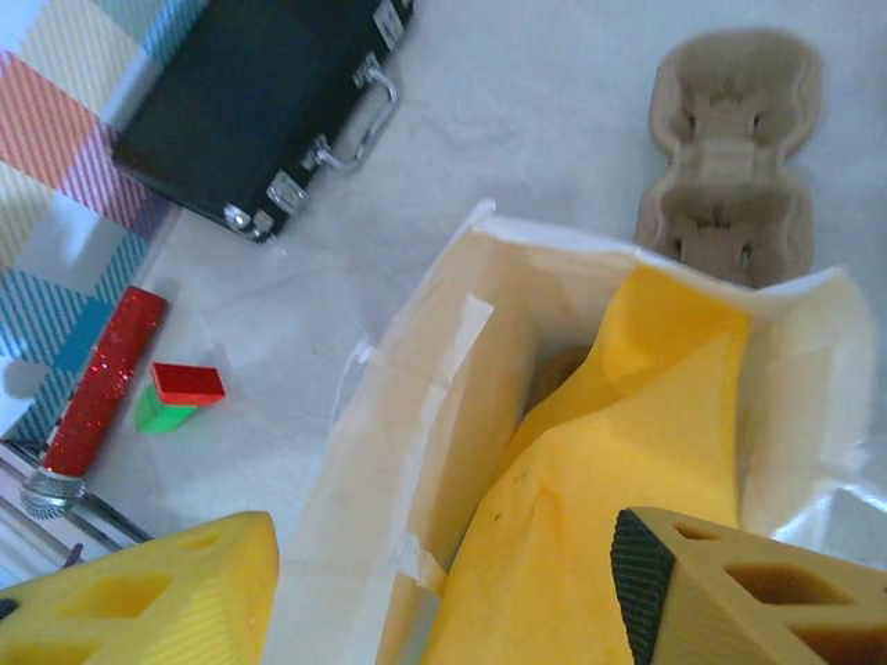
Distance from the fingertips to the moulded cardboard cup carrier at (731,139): 39.0 cm.
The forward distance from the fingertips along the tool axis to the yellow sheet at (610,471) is 8.8 cm.
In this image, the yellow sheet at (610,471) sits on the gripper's right.
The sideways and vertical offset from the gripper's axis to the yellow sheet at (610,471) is 6.1 cm to the right and 6.0 cm down.
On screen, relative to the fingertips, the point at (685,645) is lower.
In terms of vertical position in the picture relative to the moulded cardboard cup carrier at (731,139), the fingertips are further down.
